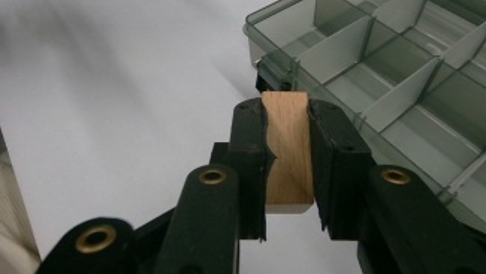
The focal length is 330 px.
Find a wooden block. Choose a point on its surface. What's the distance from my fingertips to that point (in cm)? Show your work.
Where the fingertips would meet: pixel (282, 124), depth ≈ 11.2 cm
Wooden block: pixel (289, 186), depth ≈ 8.7 cm
Forward = object depth − fingertip depth = 8.7 − 11.2 = -2.5 cm
Right of the fingertips ≈ 0.0 cm
Down from the fingertips ≈ 1.5 cm
Distance = √(forward² + right² + down²) = √((-2.5)² + 0.0² + 1.5²) = 2.9 cm
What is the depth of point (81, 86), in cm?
23.2
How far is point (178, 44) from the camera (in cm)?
25.5
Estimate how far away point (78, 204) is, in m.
0.18
